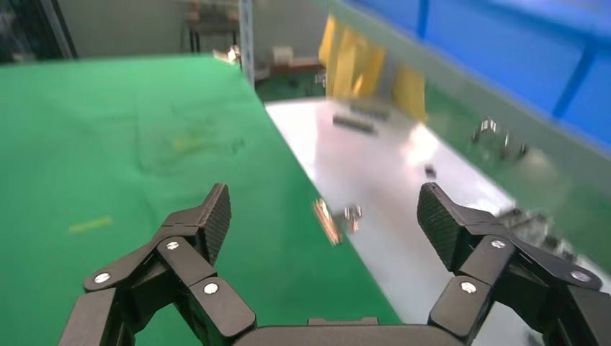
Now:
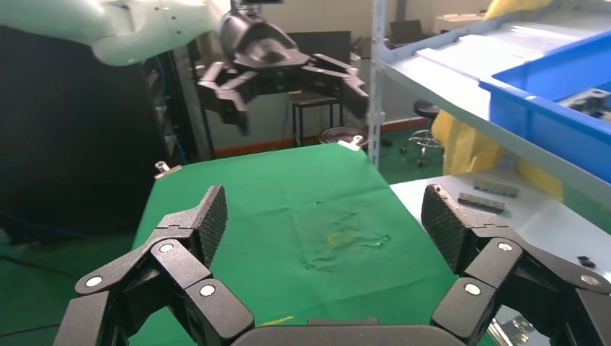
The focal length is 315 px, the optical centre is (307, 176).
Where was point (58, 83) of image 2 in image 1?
out of view
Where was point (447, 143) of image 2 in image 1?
[328, 62]
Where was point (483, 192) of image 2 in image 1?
[358, 114]
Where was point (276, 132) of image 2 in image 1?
hidden
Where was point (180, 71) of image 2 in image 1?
out of view
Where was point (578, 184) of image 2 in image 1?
[381, 41]
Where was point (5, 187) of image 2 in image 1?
out of view
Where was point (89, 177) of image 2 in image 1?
out of view
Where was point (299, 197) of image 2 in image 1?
[151, 104]
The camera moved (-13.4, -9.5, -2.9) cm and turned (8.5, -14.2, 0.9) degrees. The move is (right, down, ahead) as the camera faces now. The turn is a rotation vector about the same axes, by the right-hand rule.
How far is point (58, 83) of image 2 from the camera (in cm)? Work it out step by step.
In image 1: out of view, so can't triangulate
Estimated depth ≈ 140.7 cm
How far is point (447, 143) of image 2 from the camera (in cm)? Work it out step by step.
In image 1: (328, 62)
Lens distortion: small
With the camera's turn undone = (328, 62) rotated by (-8.5, 14.2, -0.9) degrees = (405, 108)
Disparity in x = 405 - 447 = -42 px
Pixels from centre = 405 - 307 = 98 px
Depth = (focal length × move right - pixels from centre × move ahead) / disparity = (315 × (-13.4) - 98 × (-2.9)) / (-42) = (-4221 - (-284.2)) / (-42) = -3936.8 / (-42) = 93.7 cm
